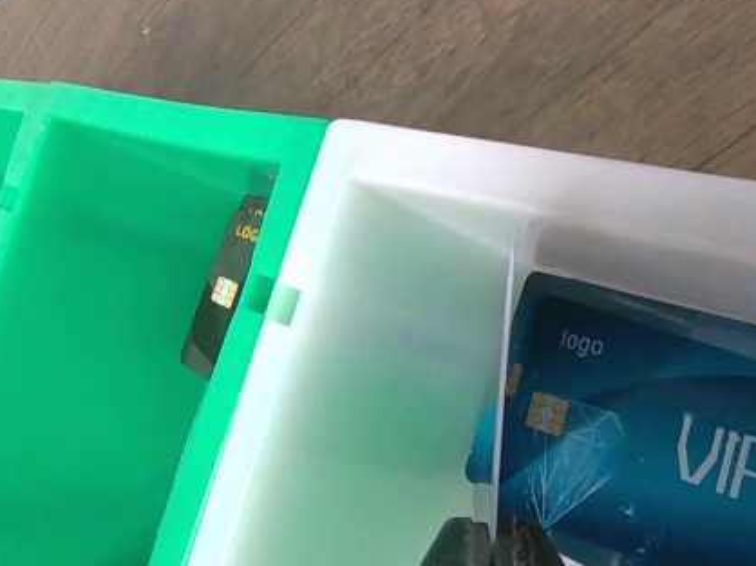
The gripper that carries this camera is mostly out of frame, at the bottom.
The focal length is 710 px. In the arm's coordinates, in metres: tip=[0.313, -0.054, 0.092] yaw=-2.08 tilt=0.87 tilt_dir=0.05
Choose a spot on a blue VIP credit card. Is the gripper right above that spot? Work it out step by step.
Blue VIP credit card: pixel (735, 469)
Spot straight below the gripper: (644, 541)
Error right in the image ≈ 0.019 m
Error up in the image ≈ 0.014 m
Image right, in the arm's axes = (cos(yaw), sin(yaw)) = (cos(-2.08), sin(-2.08)) = (-0.487, -0.873)
Image up, in the arm's axes = (-sin(yaw), cos(yaw)) = (0.873, -0.487)
Move = error right × image right + error up × image up = 0.019 × (-0.487, -0.873) + 0.014 × (0.873, -0.487) = (0.003, -0.023) m
New position = tip + move = (0.313, -0.054) + (0.003, -0.023) = (0.316, -0.077) m
Length of the move = √(0.003² + (-0.023)²) = 0.023 m
Lined up (within 0.02 m)? 0.023 ≥ 0.02, so no
